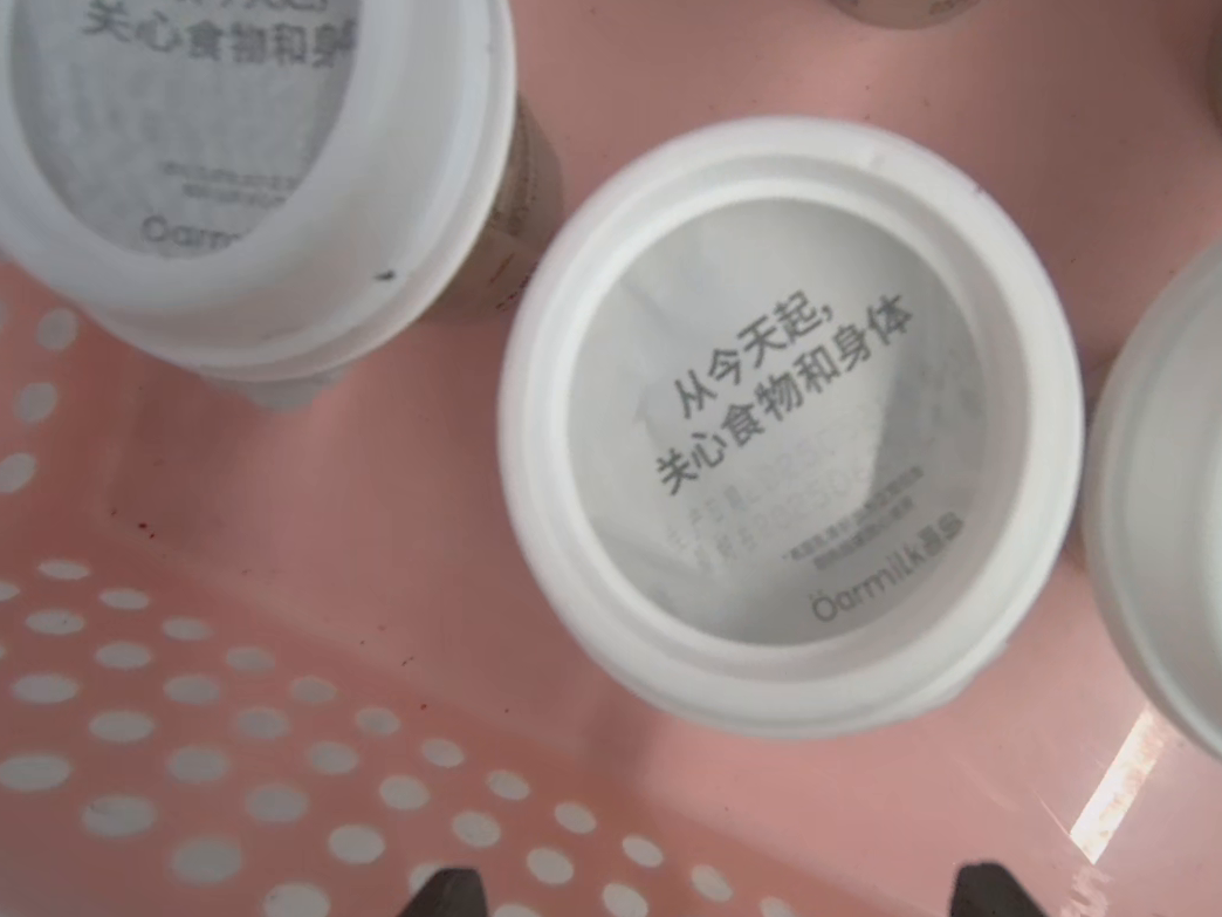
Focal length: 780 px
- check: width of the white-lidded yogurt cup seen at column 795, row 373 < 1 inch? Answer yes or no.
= No.
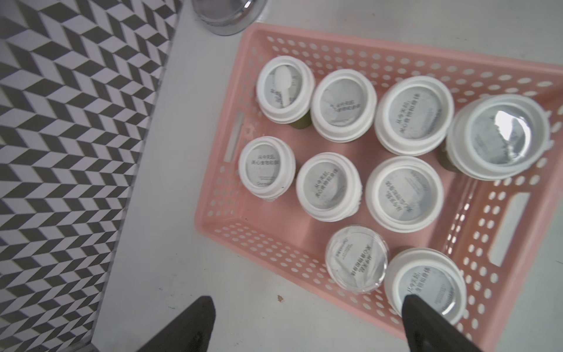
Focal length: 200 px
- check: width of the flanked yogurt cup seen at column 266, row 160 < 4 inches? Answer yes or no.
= Yes.
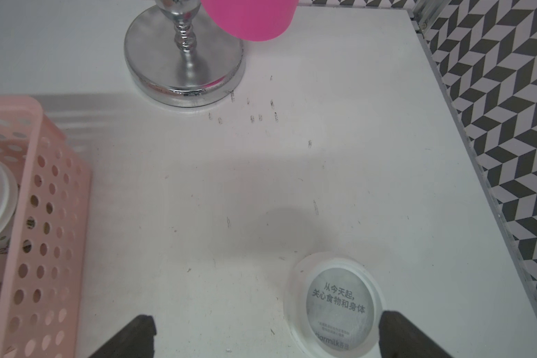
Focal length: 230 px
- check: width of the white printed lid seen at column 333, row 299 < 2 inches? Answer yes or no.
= No.
